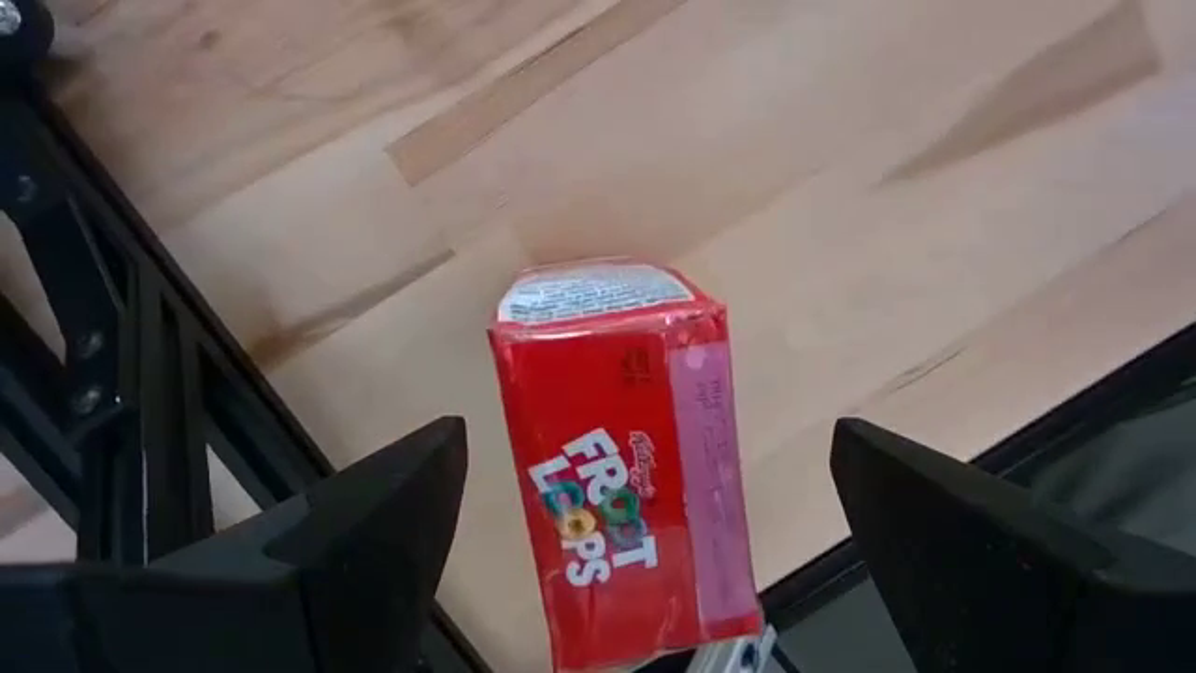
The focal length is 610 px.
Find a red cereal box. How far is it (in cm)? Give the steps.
Pixel: (626, 458)
Opposite edges: (520, 481), (737, 439)
Size in pixels = √((737 − 520)² + (481 − 439)²) = 221 px
True size ≈ 4.1 cm
Depth = focal length × true size ÷ size in pixels = 610 × 4.1 ÷ 221 = 11.3 cm
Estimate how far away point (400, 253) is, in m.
0.217
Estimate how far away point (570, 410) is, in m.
0.108
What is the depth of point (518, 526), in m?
0.241
